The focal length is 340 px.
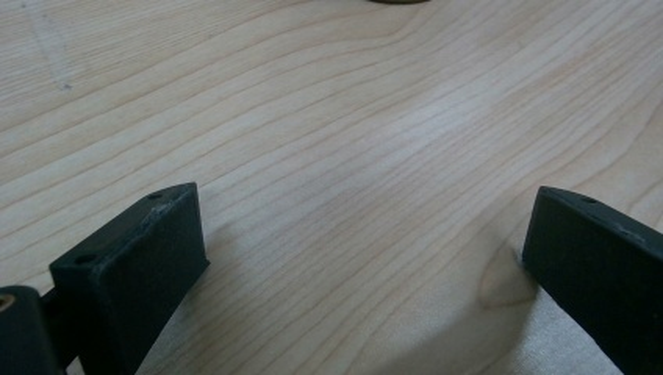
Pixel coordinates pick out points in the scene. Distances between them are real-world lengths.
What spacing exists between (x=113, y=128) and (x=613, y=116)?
17.5 cm

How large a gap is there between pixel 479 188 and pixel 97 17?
0.534 feet

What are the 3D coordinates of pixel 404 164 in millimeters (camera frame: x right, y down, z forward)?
(24, -7, 111)

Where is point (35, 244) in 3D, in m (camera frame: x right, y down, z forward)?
(-0.087, 0.017, 0.099)

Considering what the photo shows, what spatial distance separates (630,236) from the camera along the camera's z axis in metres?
0.06

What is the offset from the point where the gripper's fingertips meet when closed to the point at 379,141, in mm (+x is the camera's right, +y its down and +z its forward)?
(6, -22, 2)

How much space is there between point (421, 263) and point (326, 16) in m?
0.11

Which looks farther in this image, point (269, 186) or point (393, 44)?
point (393, 44)

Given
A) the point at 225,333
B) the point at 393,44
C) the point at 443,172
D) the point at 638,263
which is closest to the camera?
the point at 638,263

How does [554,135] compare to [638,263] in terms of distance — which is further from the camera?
[554,135]

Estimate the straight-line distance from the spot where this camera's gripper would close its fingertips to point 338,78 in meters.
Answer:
0.05

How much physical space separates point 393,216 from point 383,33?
7.8 centimetres

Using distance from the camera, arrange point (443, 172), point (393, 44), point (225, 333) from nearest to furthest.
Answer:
point (225, 333), point (443, 172), point (393, 44)

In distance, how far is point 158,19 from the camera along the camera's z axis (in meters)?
0.14

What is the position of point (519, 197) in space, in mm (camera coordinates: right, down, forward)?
(60, 3, 106)

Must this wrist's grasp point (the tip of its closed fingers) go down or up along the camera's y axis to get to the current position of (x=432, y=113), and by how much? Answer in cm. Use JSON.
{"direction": "up", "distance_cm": 3.3}

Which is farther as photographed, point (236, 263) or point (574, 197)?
point (236, 263)

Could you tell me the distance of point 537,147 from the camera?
4.48 inches

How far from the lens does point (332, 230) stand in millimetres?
101

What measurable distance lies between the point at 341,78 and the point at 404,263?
7.0 centimetres

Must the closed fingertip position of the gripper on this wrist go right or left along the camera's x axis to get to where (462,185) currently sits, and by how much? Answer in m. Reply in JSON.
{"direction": "right", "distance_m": 0.031}

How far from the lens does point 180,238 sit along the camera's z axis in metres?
0.07

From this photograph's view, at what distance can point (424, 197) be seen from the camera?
4.16 inches

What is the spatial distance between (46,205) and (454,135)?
0.13 meters

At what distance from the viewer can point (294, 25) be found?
0.450ft

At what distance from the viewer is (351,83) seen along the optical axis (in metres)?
0.12

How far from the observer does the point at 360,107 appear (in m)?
0.12
